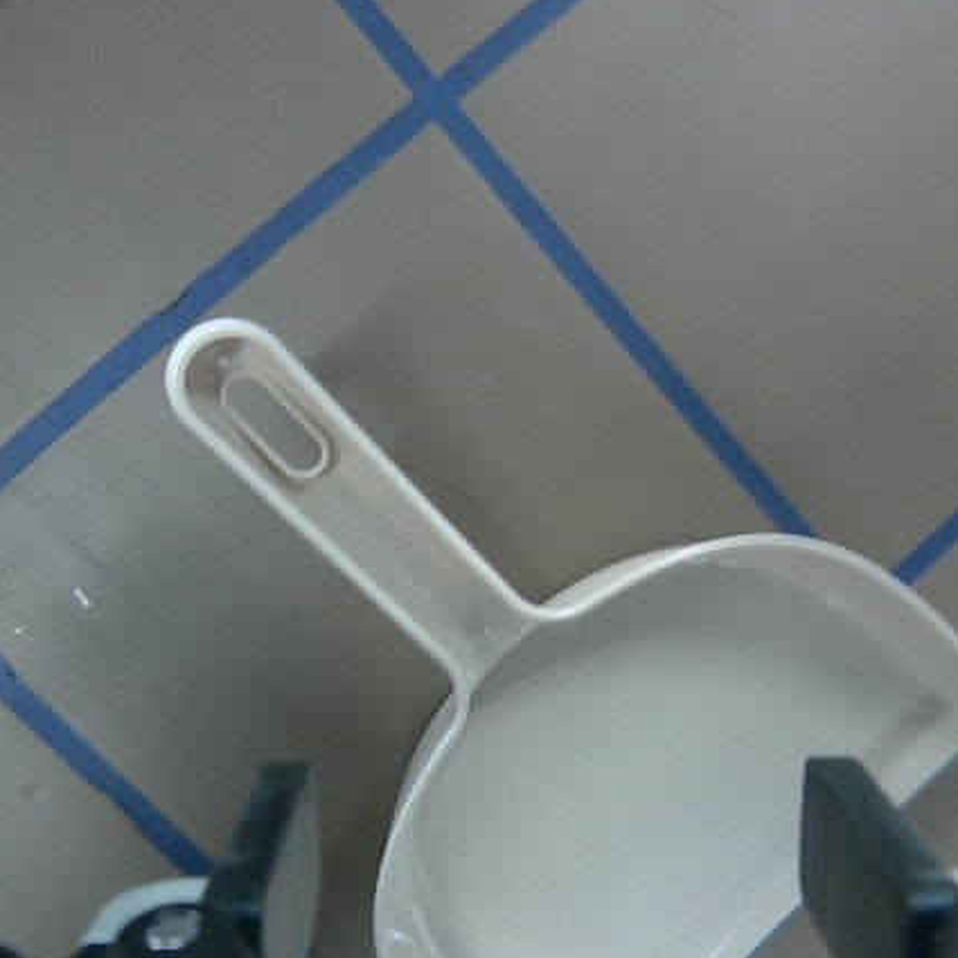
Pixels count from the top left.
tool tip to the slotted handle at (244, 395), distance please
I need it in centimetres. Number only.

23.0

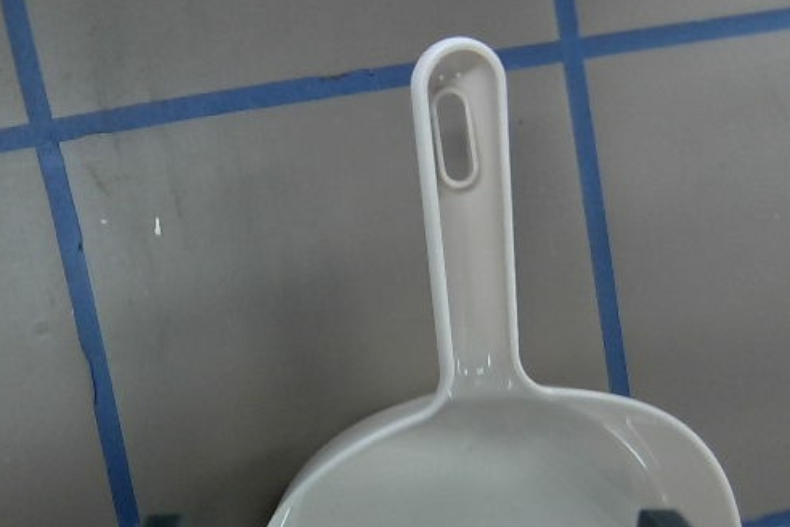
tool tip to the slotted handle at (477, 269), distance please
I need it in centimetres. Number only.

15.1

